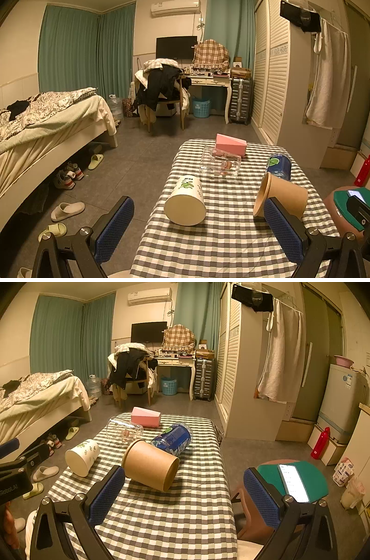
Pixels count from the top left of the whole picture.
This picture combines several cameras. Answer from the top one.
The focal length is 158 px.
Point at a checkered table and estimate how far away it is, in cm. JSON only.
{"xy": [217, 254], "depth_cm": 21.3}
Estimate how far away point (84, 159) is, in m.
1.346
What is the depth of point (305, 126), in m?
1.163
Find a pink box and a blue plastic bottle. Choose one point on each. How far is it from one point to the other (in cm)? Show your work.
Pink box: pixel (230, 144), depth ~ 46.6 cm
Blue plastic bottle: pixel (279, 166), depth ~ 32.7 cm
Offset in the image plane ~ 10.6 cm
Depth offset = 46.6 - 32.7 = 13.9 cm
Total distance = sqrt(offset in the image plane**2 + depth offset**2) = sqrt(10.6**2 + 13.9**2) = 17.5 cm
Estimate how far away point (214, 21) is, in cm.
202.3
